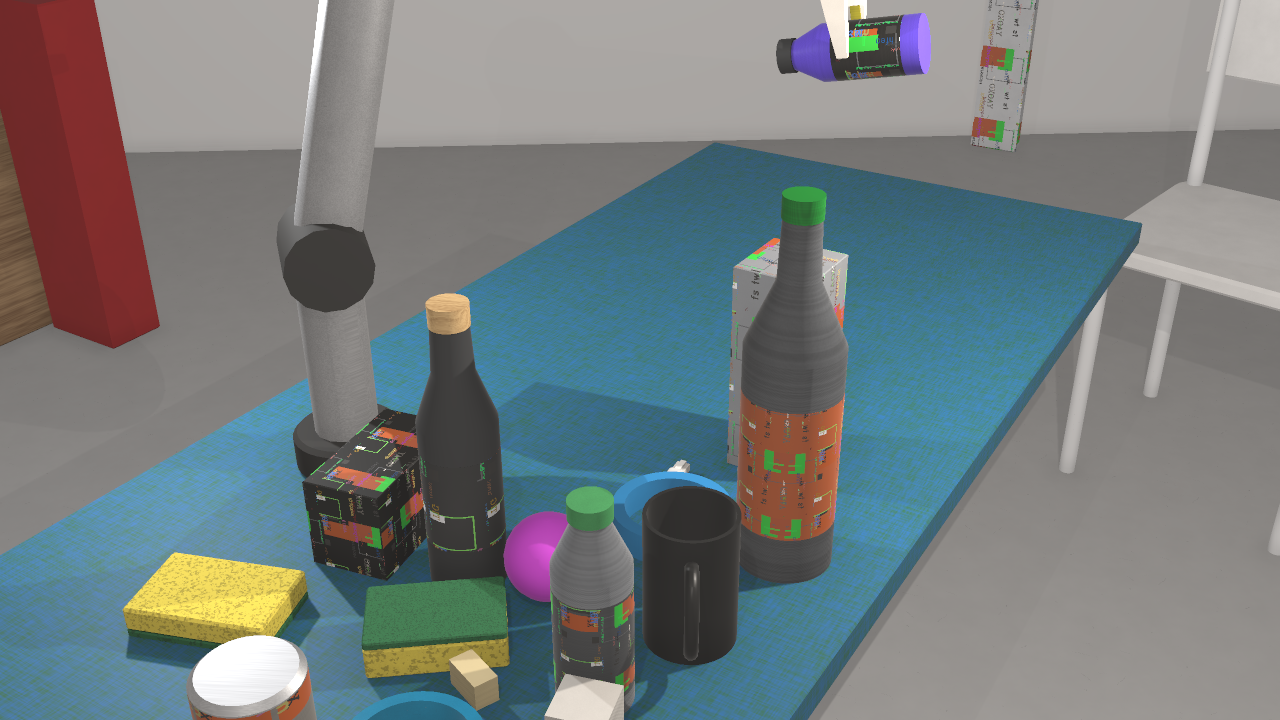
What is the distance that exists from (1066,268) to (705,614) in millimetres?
811

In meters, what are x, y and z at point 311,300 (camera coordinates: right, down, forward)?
(-0.260, -0.047, 1.020)

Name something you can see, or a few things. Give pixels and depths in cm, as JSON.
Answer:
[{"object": "block", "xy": [474, 679], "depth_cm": 86.1}, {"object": "box", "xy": [369, 499], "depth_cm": 95.4}]

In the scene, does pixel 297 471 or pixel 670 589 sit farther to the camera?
pixel 297 471

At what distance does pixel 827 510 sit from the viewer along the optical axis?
0.966 metres

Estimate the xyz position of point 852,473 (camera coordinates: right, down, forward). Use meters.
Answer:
(0.184, 0.098, 1.117)

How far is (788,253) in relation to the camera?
88.3 centimetres

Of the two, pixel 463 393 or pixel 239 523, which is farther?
pixel 239 523

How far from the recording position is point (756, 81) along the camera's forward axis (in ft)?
13.195

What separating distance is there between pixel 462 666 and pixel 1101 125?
3.773m

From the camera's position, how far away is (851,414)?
1205mm

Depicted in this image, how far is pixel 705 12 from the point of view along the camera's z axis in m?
3.913

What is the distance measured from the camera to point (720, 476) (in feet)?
3.654

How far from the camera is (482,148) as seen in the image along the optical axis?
404.9cm

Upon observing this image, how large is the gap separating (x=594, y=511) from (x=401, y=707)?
191 mm

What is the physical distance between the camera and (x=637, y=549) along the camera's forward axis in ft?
3.300

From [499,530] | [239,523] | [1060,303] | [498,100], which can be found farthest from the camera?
[498,100]

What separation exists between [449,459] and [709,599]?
8.18 inches
